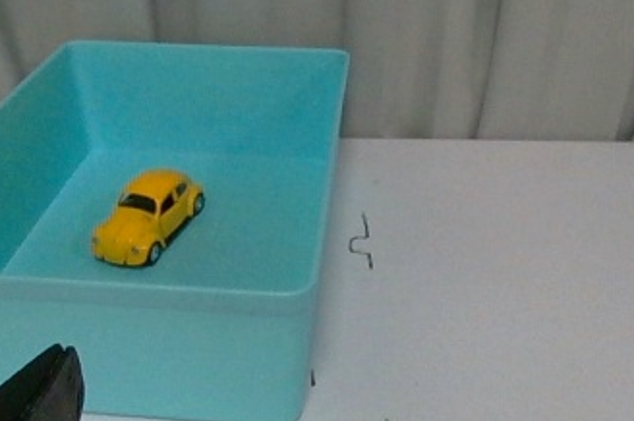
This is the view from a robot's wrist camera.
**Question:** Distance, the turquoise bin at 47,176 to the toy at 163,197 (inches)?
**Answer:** 4.4 inches

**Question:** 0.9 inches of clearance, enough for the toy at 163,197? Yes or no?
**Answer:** No

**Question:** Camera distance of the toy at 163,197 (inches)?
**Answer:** 20.6 inches

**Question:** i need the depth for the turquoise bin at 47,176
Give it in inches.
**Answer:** 22.8 inches

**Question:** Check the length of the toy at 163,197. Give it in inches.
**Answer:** 3.2 inches

